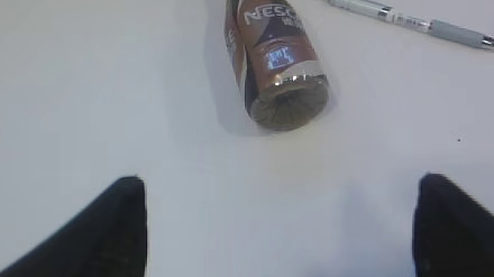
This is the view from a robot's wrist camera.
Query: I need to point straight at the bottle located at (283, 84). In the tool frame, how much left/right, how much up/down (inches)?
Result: Right 0.2 inches, down 2.4 inches.
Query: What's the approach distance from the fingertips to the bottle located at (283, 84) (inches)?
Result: 8.6 inches.
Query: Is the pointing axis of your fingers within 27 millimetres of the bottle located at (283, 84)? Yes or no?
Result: No.
